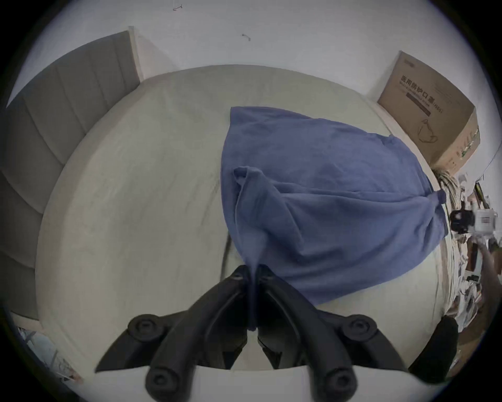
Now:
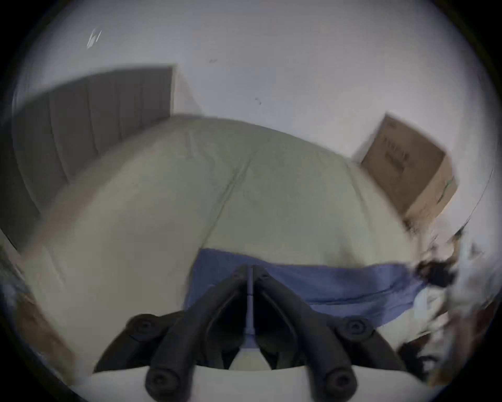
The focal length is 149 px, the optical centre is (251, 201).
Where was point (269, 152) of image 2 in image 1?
[276, 90]
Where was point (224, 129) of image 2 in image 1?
[209, 76]
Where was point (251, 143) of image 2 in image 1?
[248, 83]
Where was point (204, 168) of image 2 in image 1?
[187, 128]
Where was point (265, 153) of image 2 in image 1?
[271, 92]
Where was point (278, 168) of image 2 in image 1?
[295, 109]
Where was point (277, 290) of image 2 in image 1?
on the gripper
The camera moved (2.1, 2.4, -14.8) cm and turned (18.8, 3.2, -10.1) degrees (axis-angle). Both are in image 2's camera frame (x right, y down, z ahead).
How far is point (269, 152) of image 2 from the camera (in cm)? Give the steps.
Match in image 1: (276, 90)
Lens distortion: too large to triangulate
Depth by eye ≈ 60.9 cm
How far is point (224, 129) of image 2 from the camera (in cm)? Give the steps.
Match in image 1: (209, 76)
Lens distortion: too large to triangulate
Depth by eye ≈ 71.9 cm
